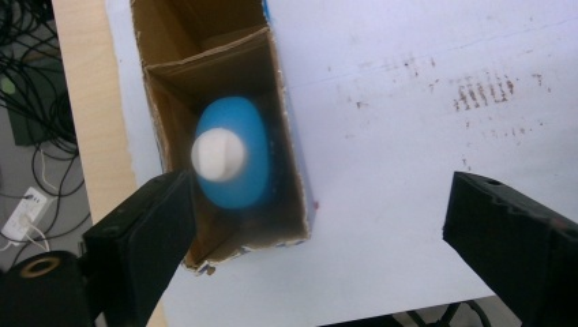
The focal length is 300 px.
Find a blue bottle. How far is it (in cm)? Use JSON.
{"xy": [232, 151], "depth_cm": 18.0}
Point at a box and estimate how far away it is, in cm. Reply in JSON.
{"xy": [205, 40], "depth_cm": 37.5}
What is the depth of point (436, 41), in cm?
36.3
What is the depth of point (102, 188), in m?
0.414
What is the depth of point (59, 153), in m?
1.112
